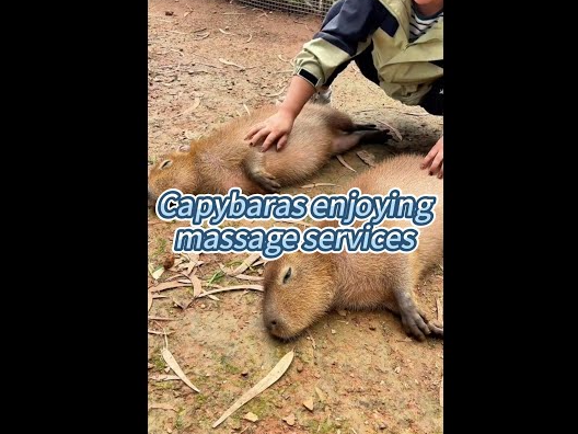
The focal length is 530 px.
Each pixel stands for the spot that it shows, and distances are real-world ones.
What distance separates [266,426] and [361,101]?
3.10 m

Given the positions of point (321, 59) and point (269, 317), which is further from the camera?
point (321, 59)

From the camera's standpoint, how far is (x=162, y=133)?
399 cm

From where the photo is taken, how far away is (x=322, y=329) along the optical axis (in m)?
2.53

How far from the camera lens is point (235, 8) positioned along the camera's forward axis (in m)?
6.25

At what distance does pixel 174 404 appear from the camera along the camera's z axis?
2.18m

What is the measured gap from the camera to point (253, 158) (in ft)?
11.3

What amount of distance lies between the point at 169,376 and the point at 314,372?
63cm

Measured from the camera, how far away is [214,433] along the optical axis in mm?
2067

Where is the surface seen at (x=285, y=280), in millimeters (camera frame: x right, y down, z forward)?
(-18, 301, 2523)

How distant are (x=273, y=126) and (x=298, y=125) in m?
0.26

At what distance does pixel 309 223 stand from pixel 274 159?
612mm

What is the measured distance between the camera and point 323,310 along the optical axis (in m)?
2.55

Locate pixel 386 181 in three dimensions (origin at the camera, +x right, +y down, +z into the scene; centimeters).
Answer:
(57, -21, 307)

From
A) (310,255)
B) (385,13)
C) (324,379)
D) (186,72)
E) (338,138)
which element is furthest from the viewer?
(186,72)

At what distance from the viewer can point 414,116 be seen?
4293mm

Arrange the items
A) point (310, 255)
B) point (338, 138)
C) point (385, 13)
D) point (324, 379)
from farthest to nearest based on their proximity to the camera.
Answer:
point (338, 138) > point (385, 13) > point (310, 255) > point (324, 379)

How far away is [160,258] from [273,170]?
0.99m

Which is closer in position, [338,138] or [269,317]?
[269,317]

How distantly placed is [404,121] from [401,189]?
1383 millimetres

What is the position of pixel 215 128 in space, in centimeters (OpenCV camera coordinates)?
(-55, -66, 397)

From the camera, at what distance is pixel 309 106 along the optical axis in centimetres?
388
